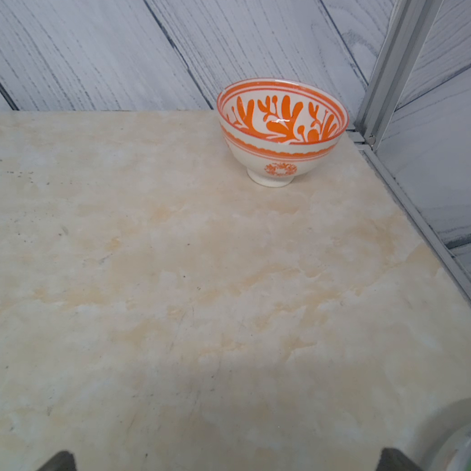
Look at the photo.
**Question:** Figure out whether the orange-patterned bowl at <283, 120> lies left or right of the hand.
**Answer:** right

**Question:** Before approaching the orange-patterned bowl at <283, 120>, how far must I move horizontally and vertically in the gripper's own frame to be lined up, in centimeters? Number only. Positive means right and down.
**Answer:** [5.3, -8.2]

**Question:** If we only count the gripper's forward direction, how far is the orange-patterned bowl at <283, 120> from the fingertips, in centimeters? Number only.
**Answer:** 28.1

